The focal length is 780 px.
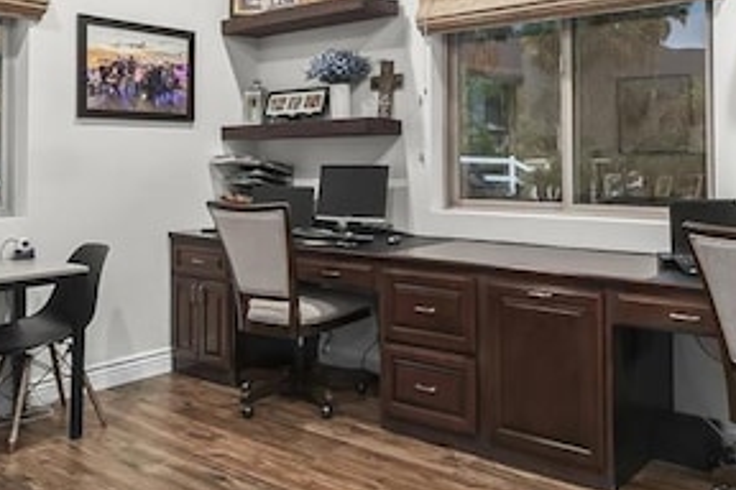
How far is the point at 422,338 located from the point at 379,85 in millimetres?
1615

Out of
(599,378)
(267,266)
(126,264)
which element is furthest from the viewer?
(126,264)

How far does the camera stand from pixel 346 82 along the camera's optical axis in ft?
14.9

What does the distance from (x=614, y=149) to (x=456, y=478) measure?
1702 mm

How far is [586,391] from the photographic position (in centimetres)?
305

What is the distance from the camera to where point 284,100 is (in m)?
4.90

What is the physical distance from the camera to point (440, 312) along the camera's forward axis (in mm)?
3477

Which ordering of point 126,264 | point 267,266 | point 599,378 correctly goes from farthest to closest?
point 126,264
point 267,266
point 599,378

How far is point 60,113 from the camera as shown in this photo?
14.3 feet

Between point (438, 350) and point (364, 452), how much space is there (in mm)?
539

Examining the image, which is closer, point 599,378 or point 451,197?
point 599,378

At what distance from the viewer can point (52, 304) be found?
13.4 feet

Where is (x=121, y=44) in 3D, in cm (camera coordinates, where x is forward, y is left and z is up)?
(454, 139, 116)

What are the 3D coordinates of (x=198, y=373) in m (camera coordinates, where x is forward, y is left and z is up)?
(4.80, 0.96, -0.72)

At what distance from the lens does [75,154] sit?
443 cm

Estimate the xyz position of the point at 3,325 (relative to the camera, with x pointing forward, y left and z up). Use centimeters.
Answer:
(396, 168, -35)

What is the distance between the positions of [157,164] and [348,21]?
142 cm

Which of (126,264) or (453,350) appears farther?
(126,264)

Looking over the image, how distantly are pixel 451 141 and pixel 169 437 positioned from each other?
6.74 ft

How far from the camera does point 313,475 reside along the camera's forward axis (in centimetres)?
335

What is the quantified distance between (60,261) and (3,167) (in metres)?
0.58

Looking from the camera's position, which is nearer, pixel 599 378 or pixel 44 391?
pixel 599 378

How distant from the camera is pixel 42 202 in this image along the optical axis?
431cm
